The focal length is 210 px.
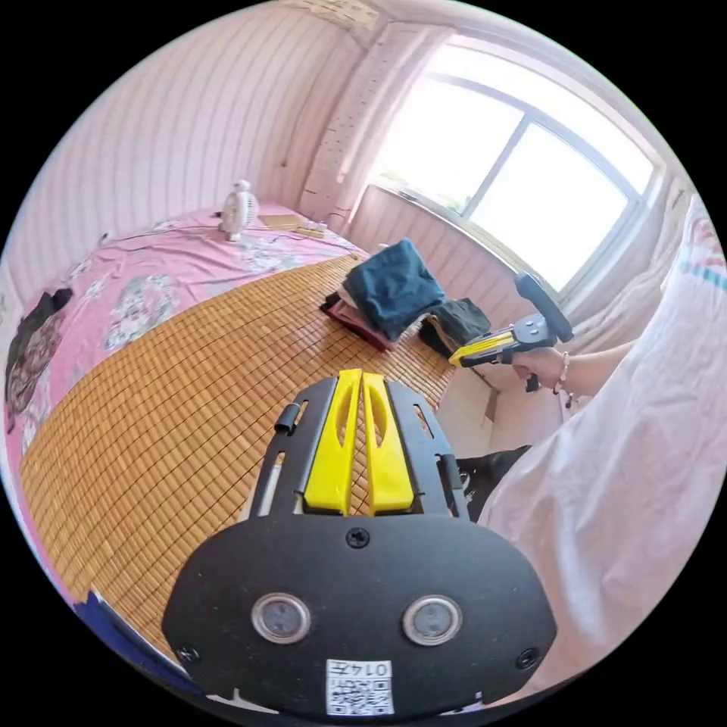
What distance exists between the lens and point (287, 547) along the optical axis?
0.041 m

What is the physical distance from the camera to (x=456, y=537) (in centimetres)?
4.4

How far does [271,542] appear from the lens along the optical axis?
41 mm

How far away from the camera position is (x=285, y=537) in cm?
4.3

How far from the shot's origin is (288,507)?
0.055m

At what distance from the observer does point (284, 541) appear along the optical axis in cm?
4.2

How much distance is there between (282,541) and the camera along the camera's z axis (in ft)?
0.139
